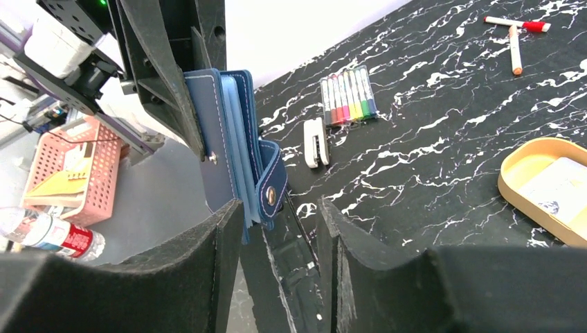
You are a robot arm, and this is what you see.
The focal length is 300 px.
Operator: Horizontal alignment with the card requires moving which way, left or right?
Robot: My answer: right.
Operator: How much left-right adjustment before the fingers are lined up with the tray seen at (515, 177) in meters?
Robot: It comes to 0.321 m right.
Operator: Tell me the distance from the viewpoint to the card. I need it in meters.
Robot: It's roughly 0.378 m from the lens.
Operator: Measured only along the gripper's pointing direction, how far away from the fingertips is the tray in meters?
Robot: 0.173 m from the fingertips.
